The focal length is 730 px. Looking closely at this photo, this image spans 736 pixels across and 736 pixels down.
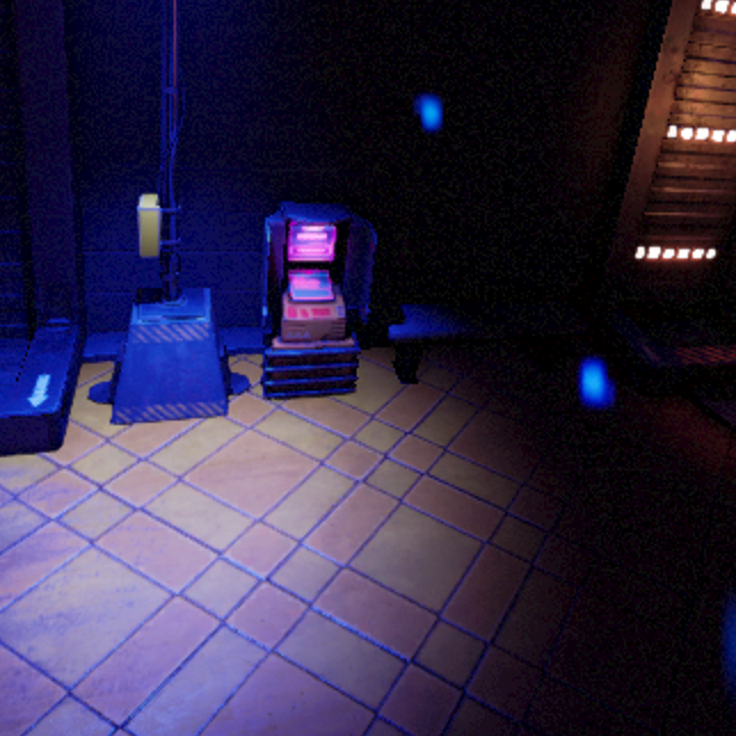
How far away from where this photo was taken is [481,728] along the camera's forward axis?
5.45 metres

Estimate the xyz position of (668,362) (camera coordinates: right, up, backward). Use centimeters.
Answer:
(372, 8, -868)

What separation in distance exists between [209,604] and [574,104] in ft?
21.4

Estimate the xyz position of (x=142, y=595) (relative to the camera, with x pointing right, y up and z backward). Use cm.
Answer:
(-158, -158, -625)

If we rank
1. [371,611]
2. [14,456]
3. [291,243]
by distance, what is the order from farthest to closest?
[291,243]
[14,456]
[371,611]

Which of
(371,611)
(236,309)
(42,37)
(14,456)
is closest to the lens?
(371,611)

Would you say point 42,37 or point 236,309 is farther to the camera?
point 236,309

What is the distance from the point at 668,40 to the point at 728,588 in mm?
5927

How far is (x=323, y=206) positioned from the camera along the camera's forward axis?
777 cm

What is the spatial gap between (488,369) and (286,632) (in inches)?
162

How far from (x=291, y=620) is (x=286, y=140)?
4760 mm

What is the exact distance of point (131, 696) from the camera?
5.61 m

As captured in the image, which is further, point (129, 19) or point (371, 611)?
point (129, 19)

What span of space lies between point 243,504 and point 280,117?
3933 mm

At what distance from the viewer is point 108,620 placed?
239 inches

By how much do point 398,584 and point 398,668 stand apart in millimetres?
728

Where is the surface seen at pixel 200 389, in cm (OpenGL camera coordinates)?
(-158, -12, -784)

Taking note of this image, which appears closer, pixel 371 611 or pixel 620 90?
pixel 371 611

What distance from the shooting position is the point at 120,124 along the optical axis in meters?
7.64

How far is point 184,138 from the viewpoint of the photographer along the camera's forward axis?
7.83 m

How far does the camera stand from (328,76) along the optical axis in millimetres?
7690

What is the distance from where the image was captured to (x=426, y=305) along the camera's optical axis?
28.8 ft

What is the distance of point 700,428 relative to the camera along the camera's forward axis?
27.4ft
